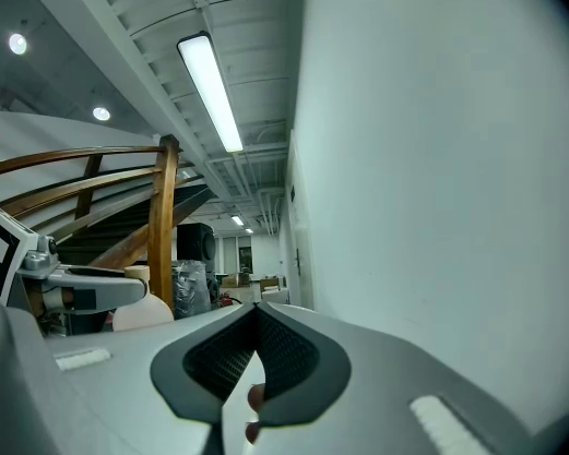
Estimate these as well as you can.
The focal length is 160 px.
Am I right that point (119, 164) is closer to the camera than point (242, 109), or not? True or false?
Answer:
false
Need depth of point (312, 244) from the camera. (Unit: cm)
Answer:
112 cm
From where this photo was taken, how far away is point (221, 80)? (Unit: cm)
Answer:
80 cm
distance camera point (348, 116)
(Unit: cm)
Answer:
45 cm
what is distance between point (221, 80) and point (348, 116)
(Unit: cm)
Answer:
92 cm
Given 260 cm, is point (305, 280) nearer the camera than that? True or false?
Answer:
true
